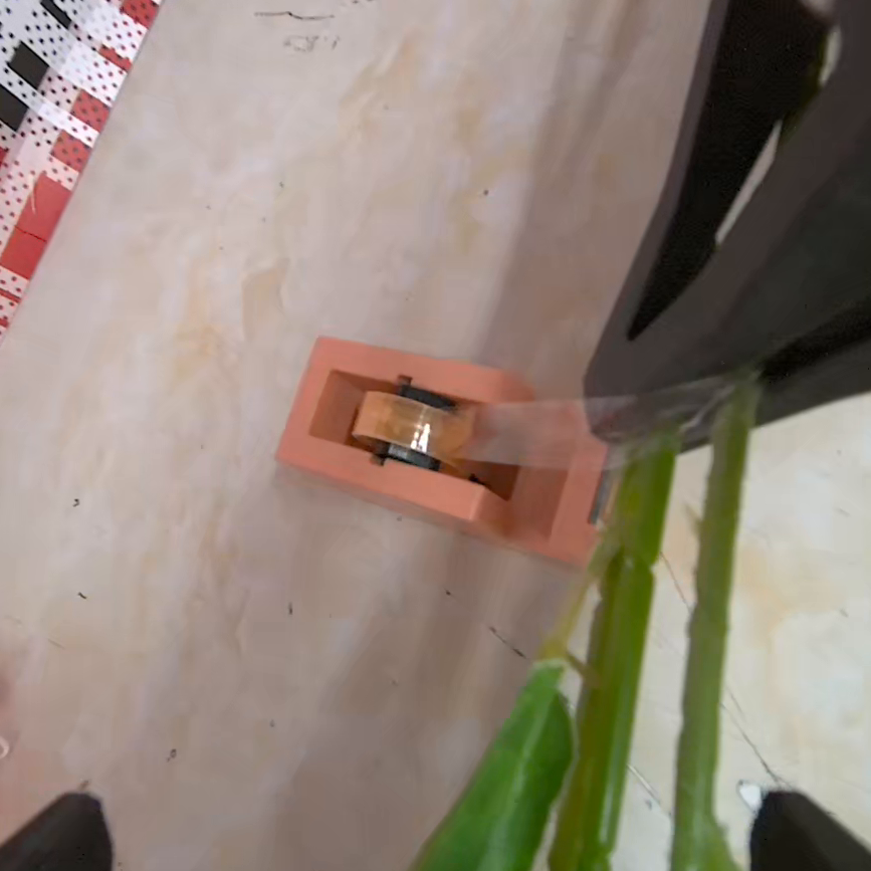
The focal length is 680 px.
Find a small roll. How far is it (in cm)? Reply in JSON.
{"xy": [397, 421], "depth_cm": 20.3}
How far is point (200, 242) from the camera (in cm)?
36.5
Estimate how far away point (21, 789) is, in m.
0.32
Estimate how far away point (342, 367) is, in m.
0.23
